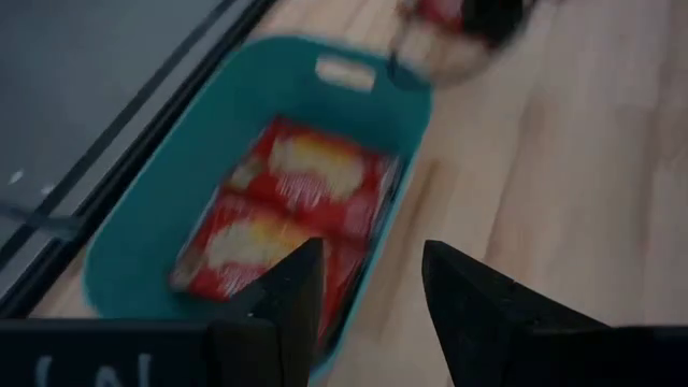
Relative to the camera, point (162, 274) sits at a depth of 12 inches.
The vector from point (330, 247) to point (547, 147) has a length of 11 inches.
Point (416, 204) lies at roughly 14 inches from the camera.
Looking through the camera, point (330, 247) is about 12 inches away.
